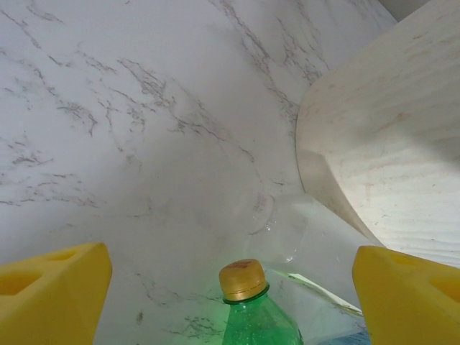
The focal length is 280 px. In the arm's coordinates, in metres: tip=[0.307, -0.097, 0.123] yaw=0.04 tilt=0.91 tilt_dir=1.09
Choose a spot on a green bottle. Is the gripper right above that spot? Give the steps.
Green bottle: pixel (260, 325)
Spot straight below the gripper: (141, 247)
Offset right in the image ≈ 0.066 m
Offset up in the image ≈ -0.046 m
Image right, in the arm's axes = (cos(yaw), sin(yaw)) = (cos(0.04), sin(0.04)) = (0.999, 0.040)
Image up, in the arm's axes = (-sin(yaw), cos(yaw)) = (-0.040, 0.999)
Move = offset right × image right + offset up × image up = 0.066 × (0.999, 0.040) + (-0.046) × (-0.040, 0.999) = (0.068, -0.043) m
New position = tip + move = (0.307, -0.097) + (0.068, -0.043) = (0.375, -0.140) m
Length of the move = √(0.068² + (-0.043)²) = 0.080 m
Lined up (within 0.02 m)? 0.080 ≥ 0.02, so no
